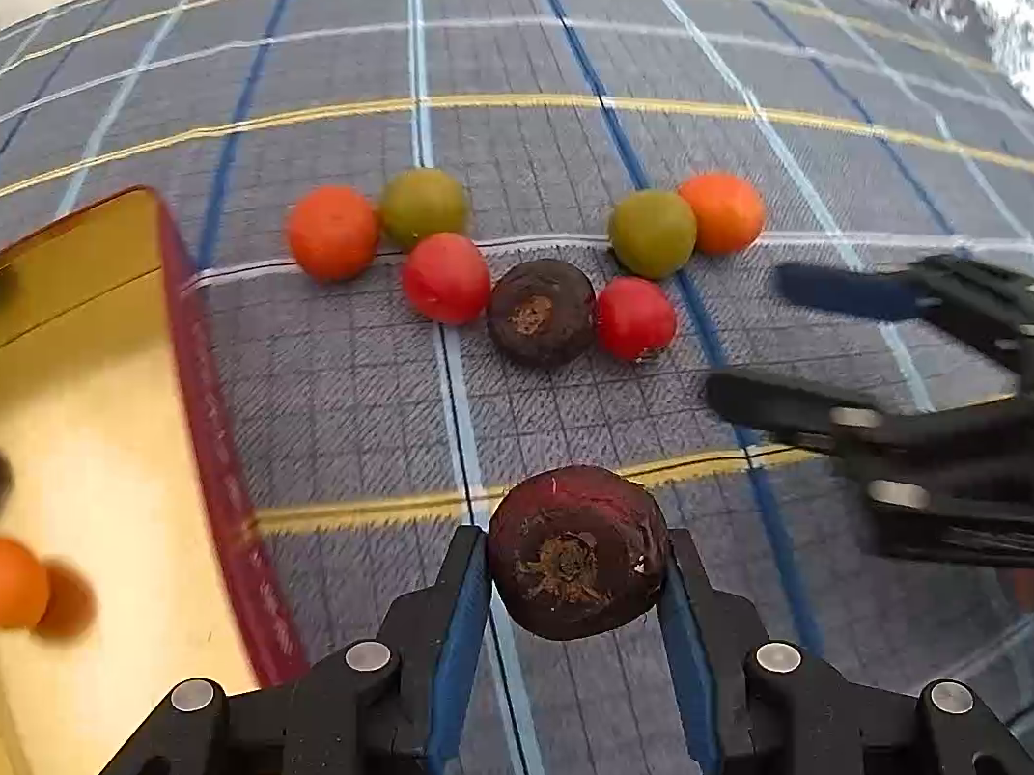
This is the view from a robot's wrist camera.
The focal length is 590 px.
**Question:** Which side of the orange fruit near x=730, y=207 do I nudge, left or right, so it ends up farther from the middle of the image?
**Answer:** left

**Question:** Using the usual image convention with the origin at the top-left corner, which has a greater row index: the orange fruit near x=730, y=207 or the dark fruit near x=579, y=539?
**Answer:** the dark fruit

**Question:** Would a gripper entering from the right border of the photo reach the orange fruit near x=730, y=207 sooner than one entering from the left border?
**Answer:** yes

